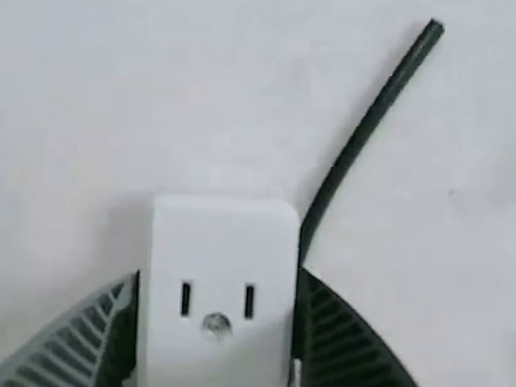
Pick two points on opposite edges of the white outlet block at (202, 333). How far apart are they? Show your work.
Physical size ≈ 2.9 cm
Edges: (139, 330), (290, 339)
Apparent size = sqrt((290 - 139)^2 + (339 - 330)^2) = 151 px
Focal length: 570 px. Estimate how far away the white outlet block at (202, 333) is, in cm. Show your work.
Distance = focal length * physical size / apparent size = 570 * 2.9 / 151 = 10.9 cm
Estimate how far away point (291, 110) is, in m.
0.130
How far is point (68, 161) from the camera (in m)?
0.137
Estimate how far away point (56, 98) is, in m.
0.135
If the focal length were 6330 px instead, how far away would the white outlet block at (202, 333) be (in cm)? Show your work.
Distance = focal length * physical size / apparent size = 6330 * 2.9 / 151 = 121.6 cm
